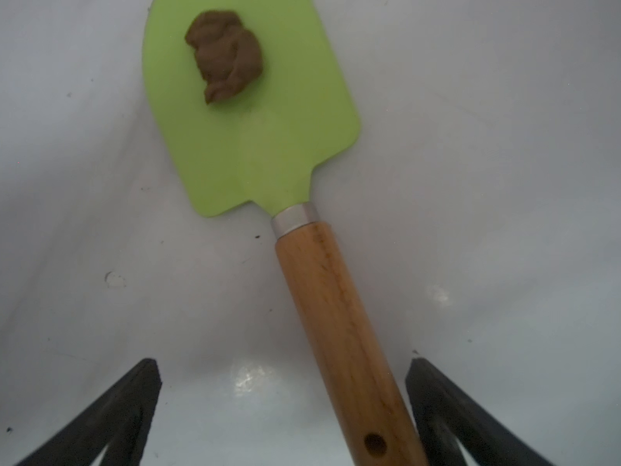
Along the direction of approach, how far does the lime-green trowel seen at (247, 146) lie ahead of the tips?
1.8 in
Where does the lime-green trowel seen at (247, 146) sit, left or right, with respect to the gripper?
left
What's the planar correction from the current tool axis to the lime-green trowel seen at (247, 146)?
0.6 in left, 2.7 in up
